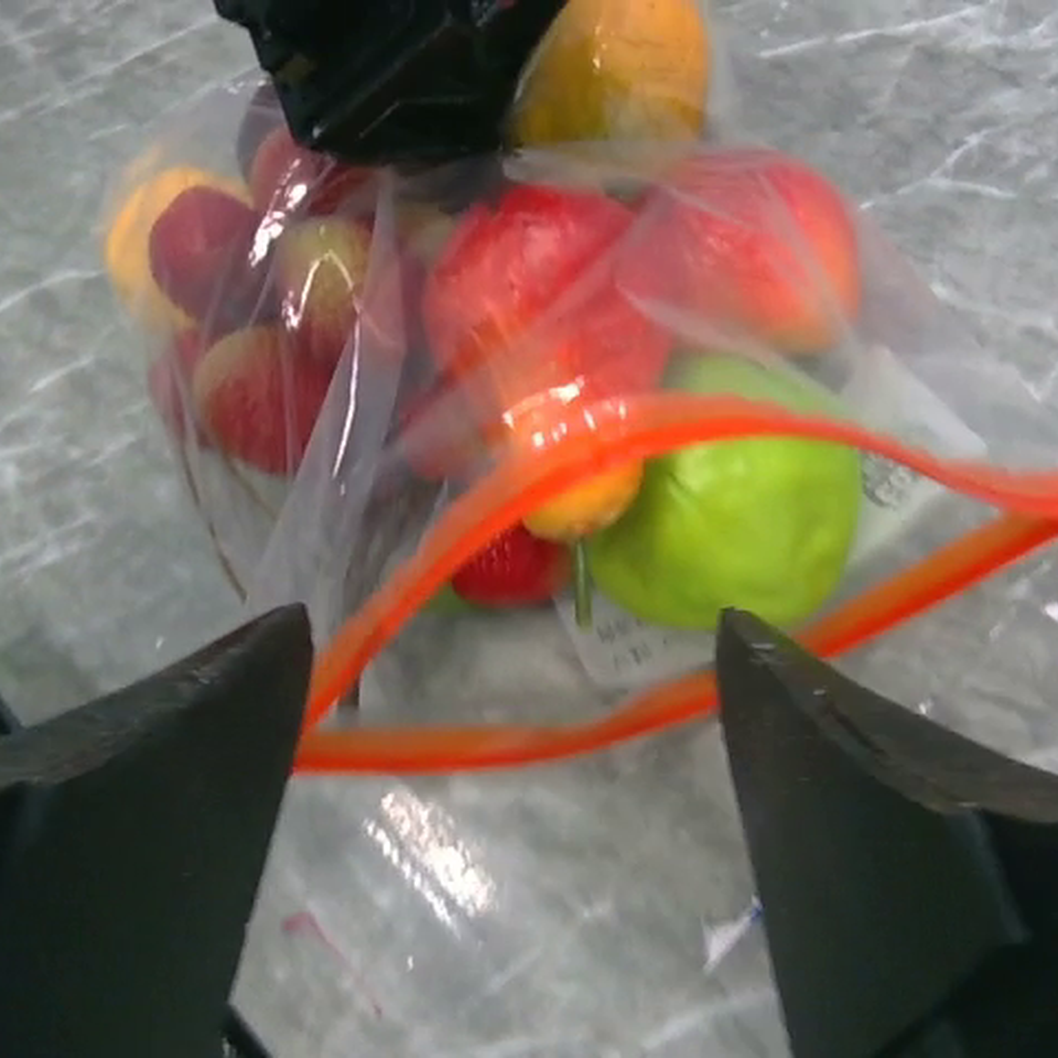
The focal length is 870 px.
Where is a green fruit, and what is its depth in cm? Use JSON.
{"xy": [735, 523], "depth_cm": 20.5}
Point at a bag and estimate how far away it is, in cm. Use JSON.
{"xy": [538, 406], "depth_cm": 17.8}
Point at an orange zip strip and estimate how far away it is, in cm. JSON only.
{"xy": [671, 424], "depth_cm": 17.6}
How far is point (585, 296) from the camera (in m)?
0.188
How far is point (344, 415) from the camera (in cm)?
19.6
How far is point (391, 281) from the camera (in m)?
0.198
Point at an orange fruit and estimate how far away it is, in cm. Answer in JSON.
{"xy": [618, 71], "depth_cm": 26.1}
